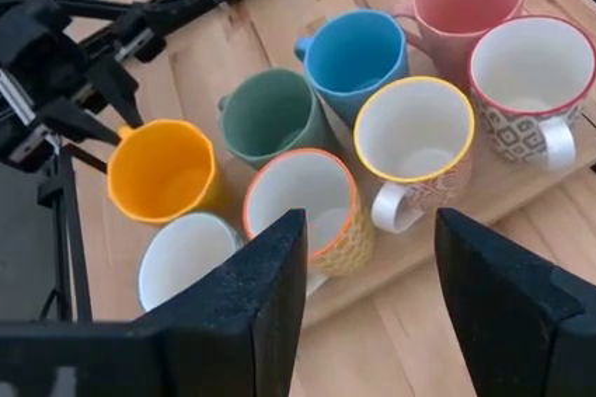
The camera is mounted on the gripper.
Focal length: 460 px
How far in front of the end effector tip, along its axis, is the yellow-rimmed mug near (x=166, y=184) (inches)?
11.2
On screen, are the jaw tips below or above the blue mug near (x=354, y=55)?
Below
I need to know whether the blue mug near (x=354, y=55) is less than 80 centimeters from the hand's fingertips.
Yep
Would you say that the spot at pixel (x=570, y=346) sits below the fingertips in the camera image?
Yep
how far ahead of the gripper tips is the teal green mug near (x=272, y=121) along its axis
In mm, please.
319
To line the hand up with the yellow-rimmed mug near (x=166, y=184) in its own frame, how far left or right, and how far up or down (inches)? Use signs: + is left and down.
(6.6, 4.8)
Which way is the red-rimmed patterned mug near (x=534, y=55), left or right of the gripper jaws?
right
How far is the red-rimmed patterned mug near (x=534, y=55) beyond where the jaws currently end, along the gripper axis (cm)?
24.2
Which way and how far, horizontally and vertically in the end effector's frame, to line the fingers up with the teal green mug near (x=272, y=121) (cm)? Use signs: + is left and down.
(7.0, 7.3)
